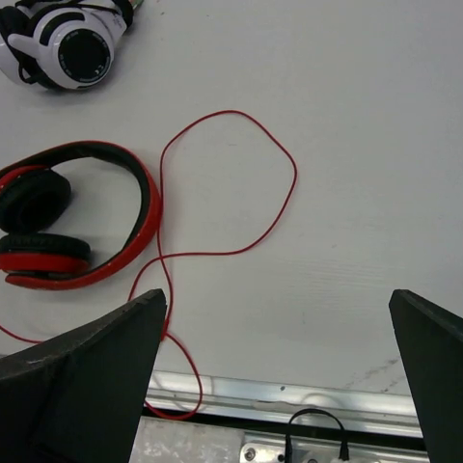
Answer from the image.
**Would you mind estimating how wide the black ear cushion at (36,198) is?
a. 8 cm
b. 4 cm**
a. 8 cm

